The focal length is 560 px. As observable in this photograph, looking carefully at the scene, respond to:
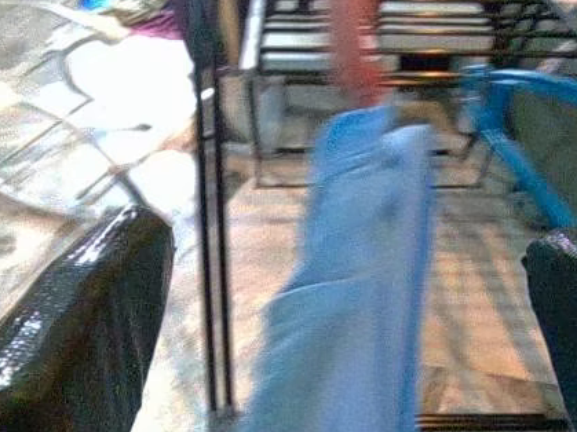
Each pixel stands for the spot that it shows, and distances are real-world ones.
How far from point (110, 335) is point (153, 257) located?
0.021 meters

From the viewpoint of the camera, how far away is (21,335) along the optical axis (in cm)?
6.3

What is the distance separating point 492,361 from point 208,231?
23.06 inches

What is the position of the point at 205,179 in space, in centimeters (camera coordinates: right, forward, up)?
(-10.8, 74.4, 4.7)

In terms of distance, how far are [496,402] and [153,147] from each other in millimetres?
816

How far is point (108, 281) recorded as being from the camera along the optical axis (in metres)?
0.074

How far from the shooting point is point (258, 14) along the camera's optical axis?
2.795ft

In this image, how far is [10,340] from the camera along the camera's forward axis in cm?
6.3

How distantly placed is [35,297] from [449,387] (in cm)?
98.1

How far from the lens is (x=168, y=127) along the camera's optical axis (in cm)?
123.4

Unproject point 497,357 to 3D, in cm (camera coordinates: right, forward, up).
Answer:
(38.1, 100.3, -25.8)

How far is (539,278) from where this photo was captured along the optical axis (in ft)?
0.314

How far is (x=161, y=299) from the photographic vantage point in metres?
0.100

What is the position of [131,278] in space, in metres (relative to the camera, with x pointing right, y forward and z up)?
(-0.023, 0.081, -0.009)

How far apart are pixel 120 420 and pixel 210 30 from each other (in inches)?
26.19

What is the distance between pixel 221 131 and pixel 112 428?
67.0 centimetres

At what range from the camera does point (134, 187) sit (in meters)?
1.129

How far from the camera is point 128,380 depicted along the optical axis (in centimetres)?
8.1
